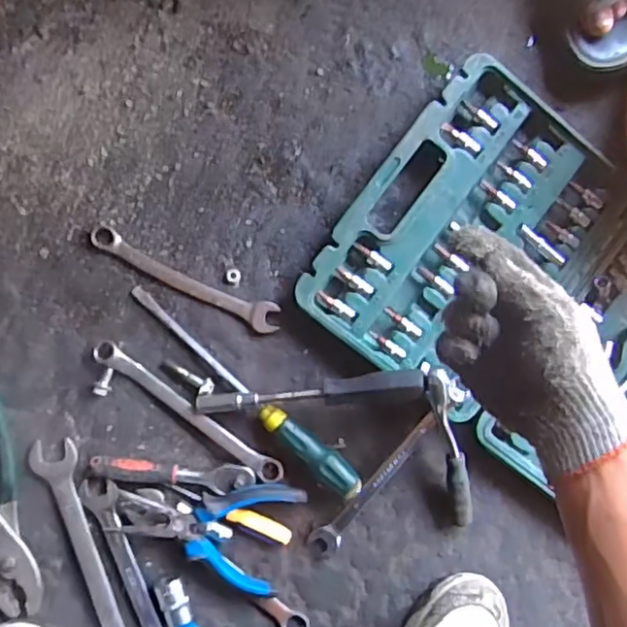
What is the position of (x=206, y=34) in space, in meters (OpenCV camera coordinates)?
(-0.086, -0.233, 0.566)

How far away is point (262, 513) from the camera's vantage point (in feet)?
1.79

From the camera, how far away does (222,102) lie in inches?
22.19

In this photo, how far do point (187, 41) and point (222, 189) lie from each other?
0.13 m

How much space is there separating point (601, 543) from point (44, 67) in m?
0.55

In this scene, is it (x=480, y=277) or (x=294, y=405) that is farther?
(x=294, y=405)

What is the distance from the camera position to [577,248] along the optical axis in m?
0.55

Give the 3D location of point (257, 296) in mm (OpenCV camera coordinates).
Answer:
(-45, -13, 555)

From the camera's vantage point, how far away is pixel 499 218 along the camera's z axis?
0.55 meters

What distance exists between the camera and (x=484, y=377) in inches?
15.94

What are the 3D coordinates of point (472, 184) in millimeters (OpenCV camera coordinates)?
(141, -111, 552)

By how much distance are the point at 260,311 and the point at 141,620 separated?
275mm

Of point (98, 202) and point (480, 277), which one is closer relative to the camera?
point (480, 277)

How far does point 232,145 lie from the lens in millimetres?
562

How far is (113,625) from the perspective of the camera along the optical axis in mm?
531

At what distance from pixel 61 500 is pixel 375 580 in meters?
0.28

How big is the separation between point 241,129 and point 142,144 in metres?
0.08

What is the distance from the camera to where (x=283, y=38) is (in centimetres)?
57.0

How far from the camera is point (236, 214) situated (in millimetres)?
559

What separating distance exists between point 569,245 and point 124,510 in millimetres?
446

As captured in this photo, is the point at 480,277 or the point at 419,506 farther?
the point at 419,506
